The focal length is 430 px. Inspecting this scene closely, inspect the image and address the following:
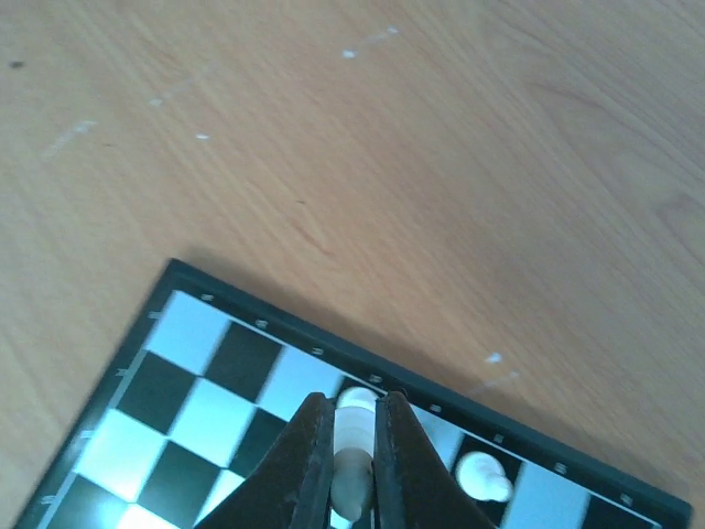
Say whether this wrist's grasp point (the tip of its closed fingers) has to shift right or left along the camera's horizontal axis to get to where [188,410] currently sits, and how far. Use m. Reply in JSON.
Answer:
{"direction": "left", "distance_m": 0.081}

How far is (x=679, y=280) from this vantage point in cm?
23.8

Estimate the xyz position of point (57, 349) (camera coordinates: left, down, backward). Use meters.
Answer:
(0.160, 0.047, -0.231)

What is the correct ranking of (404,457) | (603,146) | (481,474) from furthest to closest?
(603,146), (481,474), (404,457)

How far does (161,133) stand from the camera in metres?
0.263

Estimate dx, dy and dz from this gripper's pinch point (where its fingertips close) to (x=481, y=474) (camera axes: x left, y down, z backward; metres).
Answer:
(-0.055, 0.058, -0.091)

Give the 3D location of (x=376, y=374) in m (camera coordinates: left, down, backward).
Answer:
(-0.011, 0.054, -0.211)

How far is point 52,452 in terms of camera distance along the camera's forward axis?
0.218 metres

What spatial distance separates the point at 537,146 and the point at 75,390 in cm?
29.4

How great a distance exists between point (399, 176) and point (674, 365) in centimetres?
18.0

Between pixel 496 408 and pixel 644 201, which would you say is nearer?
pixel 496 408

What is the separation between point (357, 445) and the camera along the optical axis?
0.310 feet

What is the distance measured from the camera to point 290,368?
212mm

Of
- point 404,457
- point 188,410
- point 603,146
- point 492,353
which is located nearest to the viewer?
point 404,457

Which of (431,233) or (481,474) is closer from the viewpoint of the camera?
(481,474)

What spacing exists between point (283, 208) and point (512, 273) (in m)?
0.135

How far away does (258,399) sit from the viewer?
0.209 meters

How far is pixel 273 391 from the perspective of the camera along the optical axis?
0.209 meters

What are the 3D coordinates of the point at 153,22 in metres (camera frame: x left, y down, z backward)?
(0.133, -0.160, -0.284)

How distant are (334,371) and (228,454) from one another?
0.063 m

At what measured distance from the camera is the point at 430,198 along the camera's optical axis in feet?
0.824

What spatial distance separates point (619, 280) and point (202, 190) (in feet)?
0.799

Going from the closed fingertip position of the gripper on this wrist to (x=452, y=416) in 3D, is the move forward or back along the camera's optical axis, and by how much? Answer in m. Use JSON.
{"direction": "forward", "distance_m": 0.110}

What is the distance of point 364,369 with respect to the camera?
0.212 meters

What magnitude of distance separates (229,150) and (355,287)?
4.45 inches

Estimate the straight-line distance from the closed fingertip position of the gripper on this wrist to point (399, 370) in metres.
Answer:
0.120
